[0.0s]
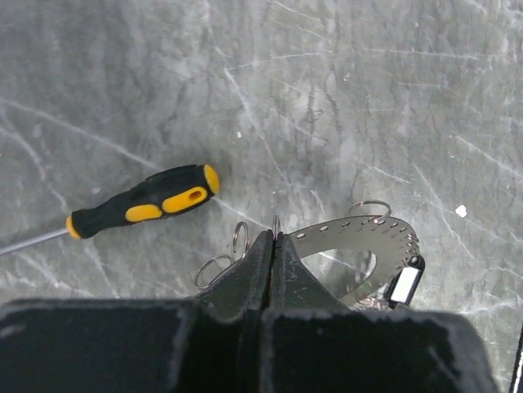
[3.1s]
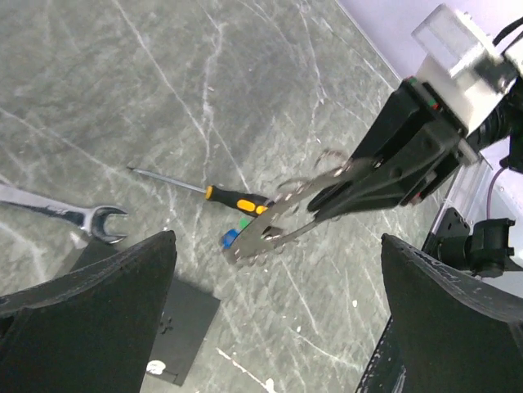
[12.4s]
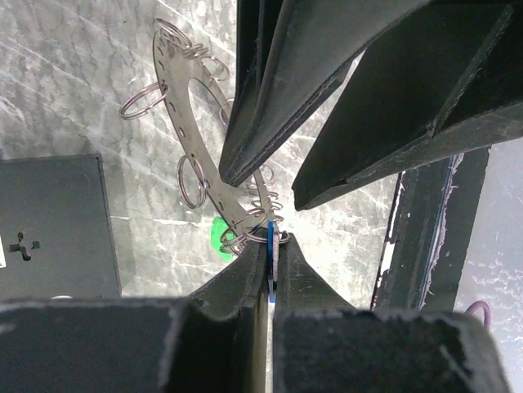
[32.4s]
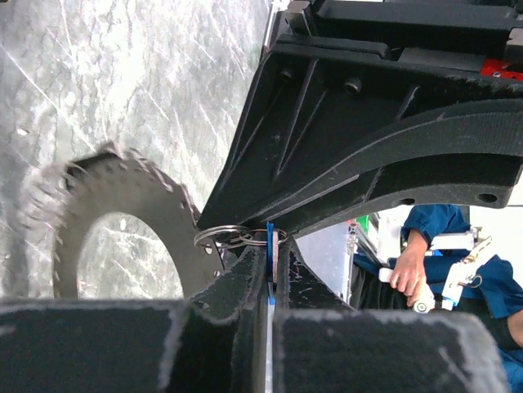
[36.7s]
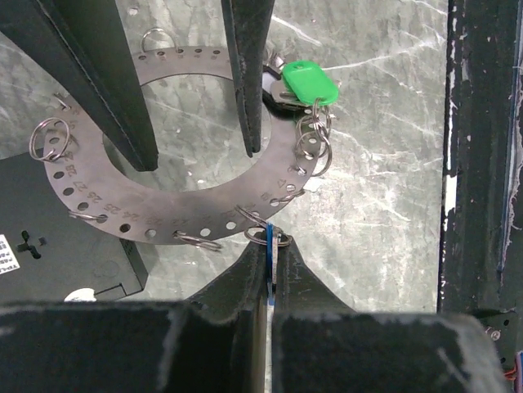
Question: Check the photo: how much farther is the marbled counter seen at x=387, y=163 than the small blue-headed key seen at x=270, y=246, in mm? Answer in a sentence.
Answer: The front-to-back separation from the small blue-headed key seen at x=270, y=246 back to the marbled counter seen at x=387, y=163 is 146 millimeters.

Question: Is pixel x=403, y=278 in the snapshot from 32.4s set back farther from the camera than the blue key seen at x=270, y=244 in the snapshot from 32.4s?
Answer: Yep

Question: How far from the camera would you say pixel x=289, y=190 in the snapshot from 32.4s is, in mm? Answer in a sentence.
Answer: The distance between the lens and pixel x=289, y=190 in the snapshot from 32.4s is 125 millimeters.

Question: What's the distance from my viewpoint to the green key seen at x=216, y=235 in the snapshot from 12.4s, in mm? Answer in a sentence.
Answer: The green key seen at x=216, y=235 in the snapshot from 12.4s is at a depth of 280 millimeters.

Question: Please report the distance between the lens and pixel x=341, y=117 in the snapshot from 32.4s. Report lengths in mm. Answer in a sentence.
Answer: Looking through the camera, pixel x=341, y=117 in the snapshot from 32.4s is about 128 millimeters away.

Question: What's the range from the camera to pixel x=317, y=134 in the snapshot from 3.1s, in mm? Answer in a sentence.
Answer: Looking through the camera, pixel x=317, y=134 in the snapshot from 3.1s is about 575 millimeters away.

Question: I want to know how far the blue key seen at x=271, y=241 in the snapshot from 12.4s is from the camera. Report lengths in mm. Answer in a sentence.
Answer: The distance between the lens and the blue key seen at x=271, y=241 in the snapshot from 12.4s is 126 millimeters.

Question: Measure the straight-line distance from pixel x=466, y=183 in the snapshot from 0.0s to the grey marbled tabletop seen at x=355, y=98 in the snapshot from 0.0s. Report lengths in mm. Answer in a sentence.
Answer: The grey marbled tabletop seen at x=355, y=98 in the snapshot from 0.0s lies at a distance from pixel x=466, y=183 in the snapshot from 0.0s of about 110 millimeters.

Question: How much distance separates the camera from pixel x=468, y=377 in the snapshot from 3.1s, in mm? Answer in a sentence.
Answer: Measured from the camera, pixel x=468, y=377 in the snapshot from 3.1s is 72 millimeters away.

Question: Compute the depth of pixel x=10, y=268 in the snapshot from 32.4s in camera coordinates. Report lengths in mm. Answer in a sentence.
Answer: The estimated depth of pixel x=10, y=268 in the snapshot from 32.4s from the camera is 220 millimeters.

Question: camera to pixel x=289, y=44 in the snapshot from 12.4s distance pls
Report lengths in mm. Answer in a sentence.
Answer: Seen from the camera, pixel x=289, y=44 in the snapshot from 12.4s lies at a depth of 66 millimeters.

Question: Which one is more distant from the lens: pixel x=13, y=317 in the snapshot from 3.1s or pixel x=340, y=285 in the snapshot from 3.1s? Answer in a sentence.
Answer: Given pixel x=13, y=317 in the snapshot from 3.1s and pixel x=340, y=285 in the snapshot from 3.1s, the farther one from the lens is pixel x=340, y=285 in the snapshot from 3.1s.

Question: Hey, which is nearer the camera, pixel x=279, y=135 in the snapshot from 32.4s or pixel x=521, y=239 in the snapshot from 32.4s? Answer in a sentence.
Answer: Of pixel x=521, y=239 in the snapshot from 32.4s and pixel x=279, y=135 in the snapshot from 32.4s, the one nearer the lens is pixel x=279, y=135 in the snapshot from 32.4s.

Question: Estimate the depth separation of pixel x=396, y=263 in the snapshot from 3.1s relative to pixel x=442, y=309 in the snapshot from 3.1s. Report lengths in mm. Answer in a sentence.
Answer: From the camera, pixel x=396, y=263 in the snapshot from 3.1s is more distant than pixel x=442, y=309 in the snapshot from 3.1s by 38 millimeters.

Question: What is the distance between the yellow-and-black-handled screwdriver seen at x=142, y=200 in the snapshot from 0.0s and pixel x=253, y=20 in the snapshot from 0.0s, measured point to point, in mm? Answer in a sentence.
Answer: Between the yellow-and-black-handled screwdriver seen at x=142, y=200 in the snapshot from 0.0s and pixel x=253, y=20 in the snapshot from 0.0s, the distance is 144 millimeters.

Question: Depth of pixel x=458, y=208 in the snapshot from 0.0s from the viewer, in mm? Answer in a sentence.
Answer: The camera sees pixel x=458, y=208 in the snapshot from 0.0s at a depth of 265 millimeters.

